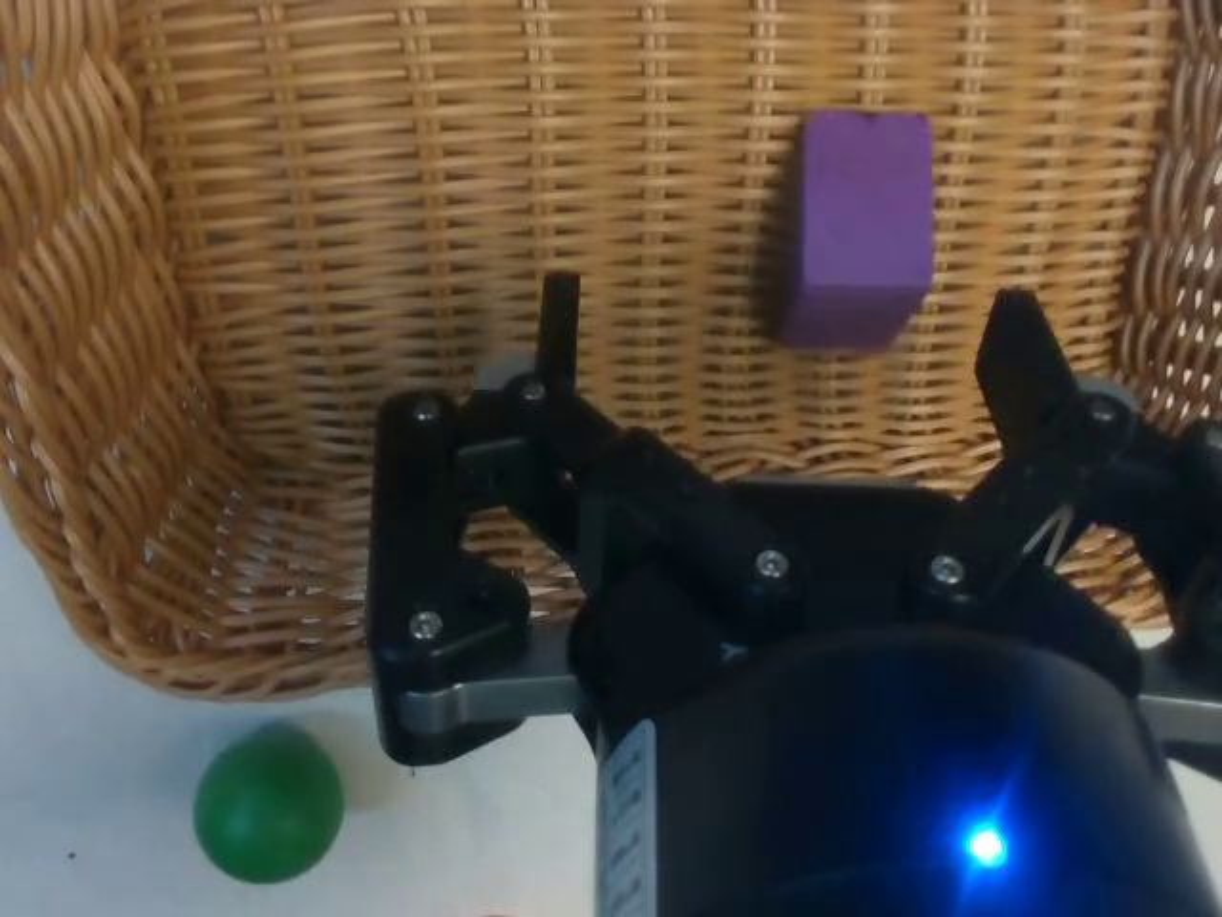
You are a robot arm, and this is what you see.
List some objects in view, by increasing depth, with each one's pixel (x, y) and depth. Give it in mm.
- purple block: [865, 262], 273 mm
- wicker basket: [231, 230], 275 mm
- green ball: [270, 807], 342 mm

